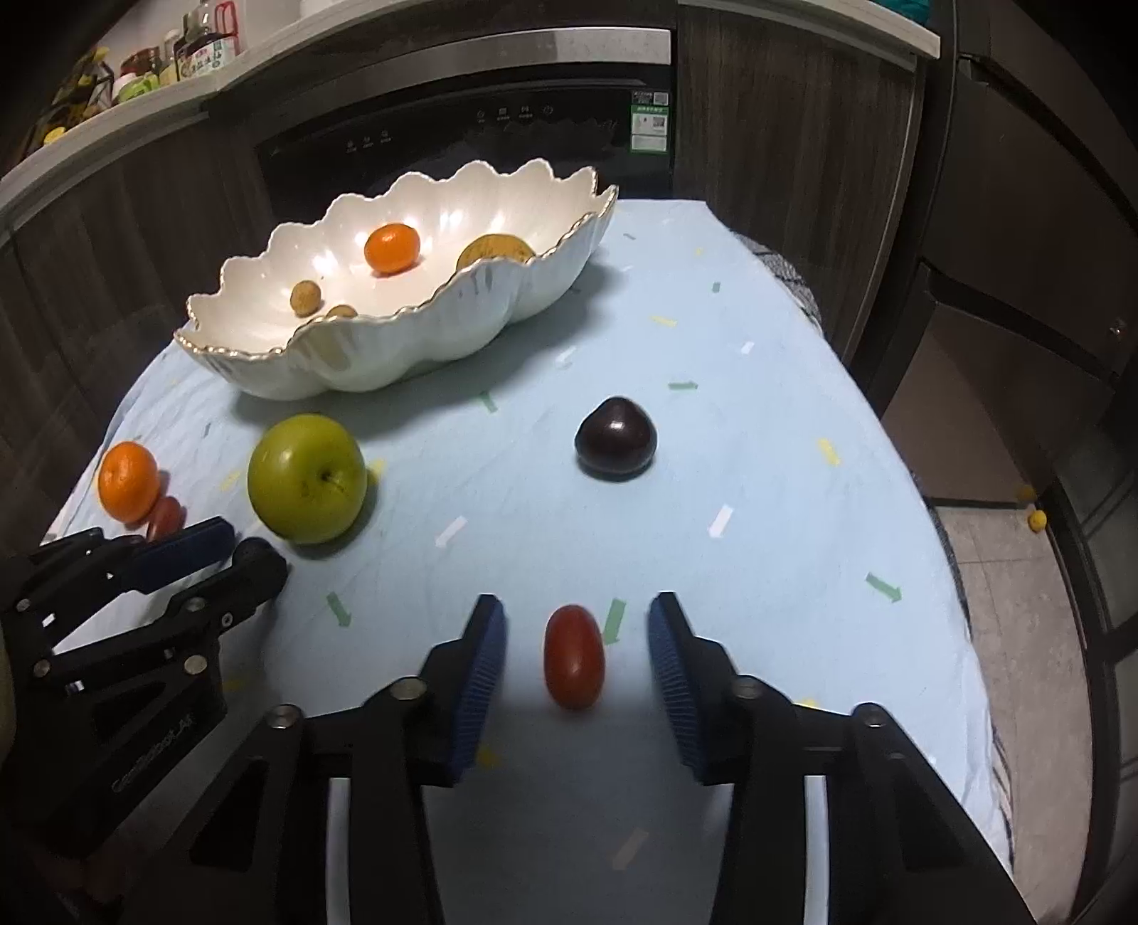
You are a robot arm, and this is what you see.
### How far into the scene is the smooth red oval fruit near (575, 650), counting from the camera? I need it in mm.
110 millimetres

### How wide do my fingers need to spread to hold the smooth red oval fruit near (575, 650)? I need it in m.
0.016 metres

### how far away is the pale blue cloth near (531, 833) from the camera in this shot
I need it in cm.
8.9 centimetres

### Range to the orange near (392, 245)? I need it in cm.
26.6 centimetres

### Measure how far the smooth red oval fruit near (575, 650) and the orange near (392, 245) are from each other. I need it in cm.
30.3 centimetres

